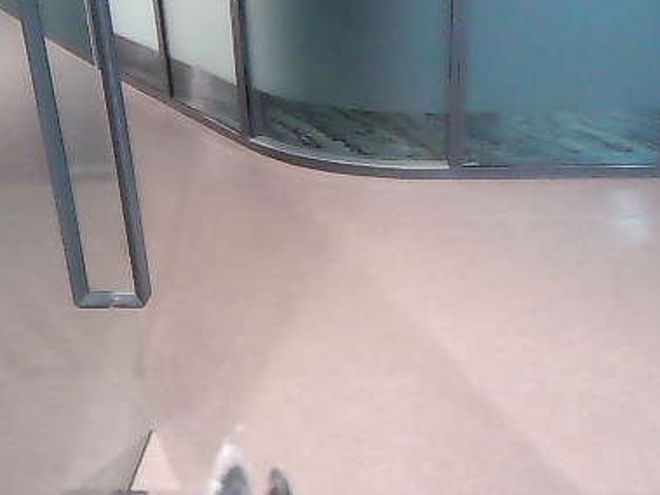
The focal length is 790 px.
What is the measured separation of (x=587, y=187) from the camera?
9.112 ft

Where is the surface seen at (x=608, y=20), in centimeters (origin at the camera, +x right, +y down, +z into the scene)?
(93.8, -76.5, 262.1)

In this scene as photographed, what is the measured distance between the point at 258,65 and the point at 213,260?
995 mm

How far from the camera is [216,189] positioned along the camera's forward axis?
2.882 metres

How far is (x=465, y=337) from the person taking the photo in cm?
200.2

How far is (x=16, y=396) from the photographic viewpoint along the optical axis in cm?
185.3

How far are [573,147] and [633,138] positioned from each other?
0.678ft

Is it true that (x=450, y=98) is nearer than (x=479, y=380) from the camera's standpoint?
No

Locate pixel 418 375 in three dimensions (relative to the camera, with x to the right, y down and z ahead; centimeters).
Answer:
(20.7, 29.7, 187.2)

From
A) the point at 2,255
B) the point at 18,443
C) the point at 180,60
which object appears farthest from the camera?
the point at 180,60

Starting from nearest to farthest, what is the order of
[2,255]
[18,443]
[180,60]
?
1. [18,443]
2. [2,255]
3. [180,60]

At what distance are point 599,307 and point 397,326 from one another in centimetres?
53.4

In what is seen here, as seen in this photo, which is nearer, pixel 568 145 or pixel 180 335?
pixel 180 335

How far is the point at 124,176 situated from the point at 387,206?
143.3 centimetres

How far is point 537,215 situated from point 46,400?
1596 millimetres

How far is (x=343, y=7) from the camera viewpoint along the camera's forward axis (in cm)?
271.6

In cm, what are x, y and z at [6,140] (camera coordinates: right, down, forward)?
(-138.0, -45.7, 335.0)

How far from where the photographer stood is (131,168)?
4.509 feet

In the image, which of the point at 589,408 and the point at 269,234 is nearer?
the point at 589,408

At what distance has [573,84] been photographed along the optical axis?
2744 mm

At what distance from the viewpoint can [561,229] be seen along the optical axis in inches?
98.56

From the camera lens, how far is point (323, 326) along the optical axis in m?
2.070

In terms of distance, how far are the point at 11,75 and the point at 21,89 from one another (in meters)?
0.299
